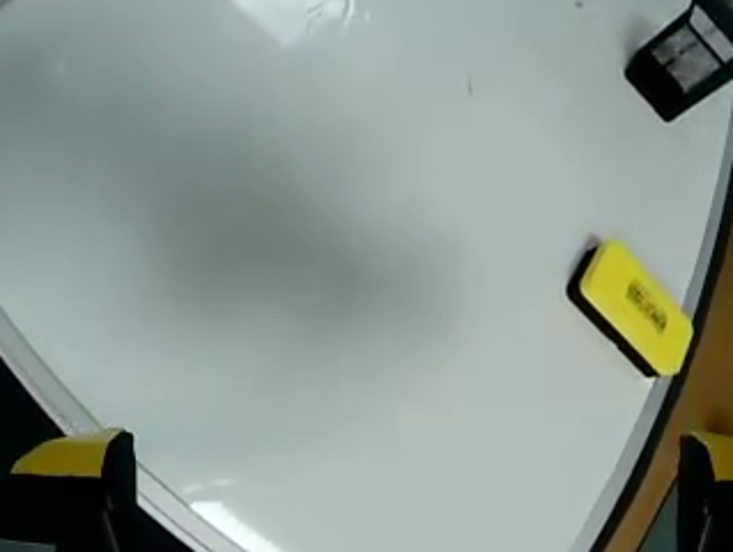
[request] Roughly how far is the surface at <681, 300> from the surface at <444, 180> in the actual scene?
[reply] 23.8 cm
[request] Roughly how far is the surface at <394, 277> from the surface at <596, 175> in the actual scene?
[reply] 19.9 cm
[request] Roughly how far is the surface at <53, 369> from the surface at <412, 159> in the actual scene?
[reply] 25.3 cm
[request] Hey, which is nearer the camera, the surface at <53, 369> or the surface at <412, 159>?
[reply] Looks like the surface at <53, 369>.
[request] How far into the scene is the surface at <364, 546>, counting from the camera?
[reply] I'd estimate 24.1 cm.
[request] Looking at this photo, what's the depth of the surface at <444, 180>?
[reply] 31.2 cm from the camera.
